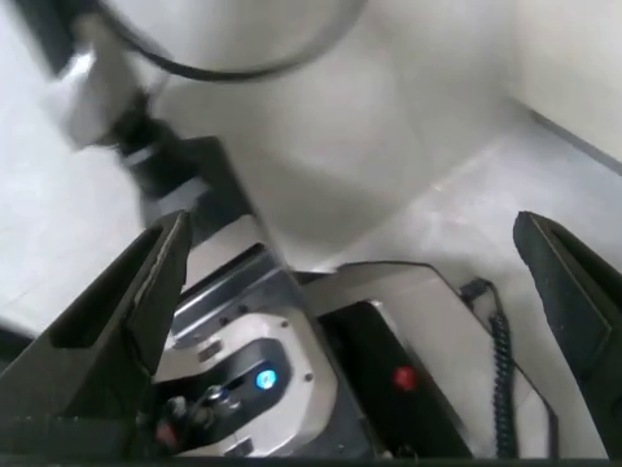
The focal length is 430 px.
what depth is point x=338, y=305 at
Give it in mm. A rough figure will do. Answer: 847
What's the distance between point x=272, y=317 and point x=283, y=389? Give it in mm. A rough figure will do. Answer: 93
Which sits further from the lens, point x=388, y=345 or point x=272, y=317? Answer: point x=388, y=345
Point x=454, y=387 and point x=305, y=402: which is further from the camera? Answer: point x=454, y=387
